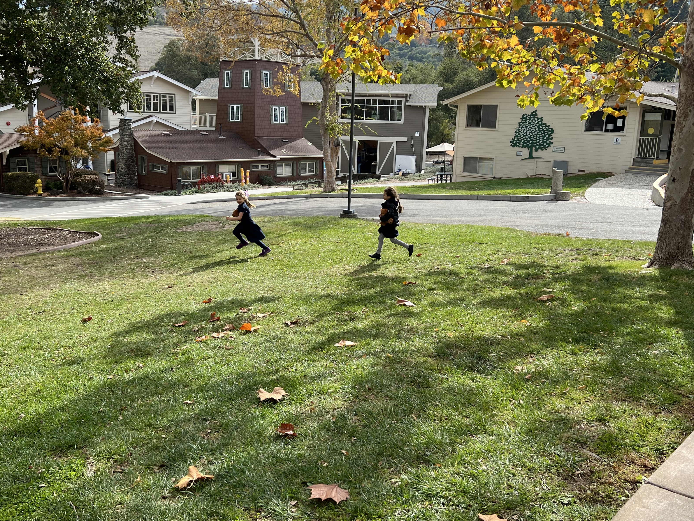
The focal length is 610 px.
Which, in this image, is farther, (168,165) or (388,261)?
(168,165)

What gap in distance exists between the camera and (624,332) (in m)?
6.17

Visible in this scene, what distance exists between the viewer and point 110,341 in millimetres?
6788

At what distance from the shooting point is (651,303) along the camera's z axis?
7165mm

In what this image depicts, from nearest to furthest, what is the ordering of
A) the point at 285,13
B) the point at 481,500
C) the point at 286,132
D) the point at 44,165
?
the point at 481,500 → the point at 285,13 → the point at 44,165 → the point at 286,132

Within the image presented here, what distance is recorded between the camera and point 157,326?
734 cm

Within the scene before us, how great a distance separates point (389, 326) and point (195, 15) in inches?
1163

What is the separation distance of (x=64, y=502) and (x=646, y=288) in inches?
279

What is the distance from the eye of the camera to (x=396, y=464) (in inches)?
149

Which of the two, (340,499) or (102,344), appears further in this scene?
(102,344)

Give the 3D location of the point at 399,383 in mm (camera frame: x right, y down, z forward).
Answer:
(434, 1018, 5064)

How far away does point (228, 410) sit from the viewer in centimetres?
466

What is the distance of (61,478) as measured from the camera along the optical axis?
374 cm

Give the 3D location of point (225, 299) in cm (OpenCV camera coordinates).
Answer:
(-172, 56, 865)

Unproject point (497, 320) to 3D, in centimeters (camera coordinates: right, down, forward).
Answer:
(166, 66, 676)

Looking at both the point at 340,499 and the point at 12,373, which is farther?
the point at 12,373

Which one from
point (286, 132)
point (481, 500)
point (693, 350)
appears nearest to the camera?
point (481, 500)

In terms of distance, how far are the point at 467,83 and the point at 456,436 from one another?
68.7m

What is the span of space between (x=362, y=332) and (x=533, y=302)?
2301mm

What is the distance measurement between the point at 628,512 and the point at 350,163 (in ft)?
62.4

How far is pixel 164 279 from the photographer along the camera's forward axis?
11026 millimetres

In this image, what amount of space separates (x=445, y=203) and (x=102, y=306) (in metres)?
18.1

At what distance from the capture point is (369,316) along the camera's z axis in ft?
23.8
